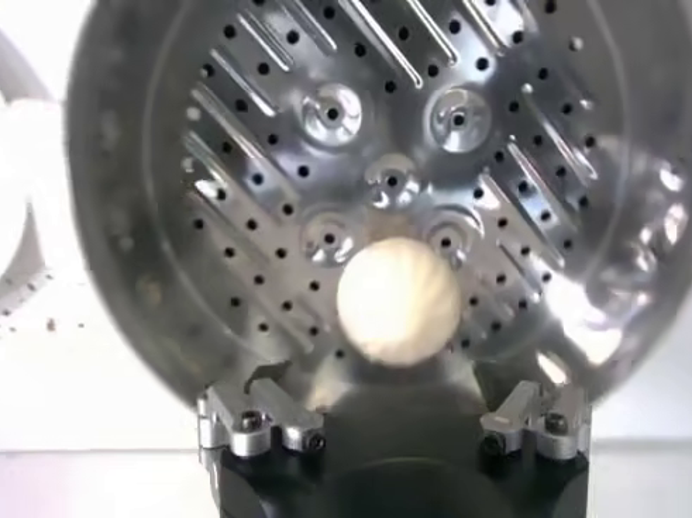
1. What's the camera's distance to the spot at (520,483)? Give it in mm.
133
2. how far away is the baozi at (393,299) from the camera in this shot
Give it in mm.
267
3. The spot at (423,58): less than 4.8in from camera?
no
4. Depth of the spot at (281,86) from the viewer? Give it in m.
0.262
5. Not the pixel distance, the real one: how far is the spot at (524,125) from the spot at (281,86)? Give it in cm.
14.2
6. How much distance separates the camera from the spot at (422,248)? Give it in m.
0.278
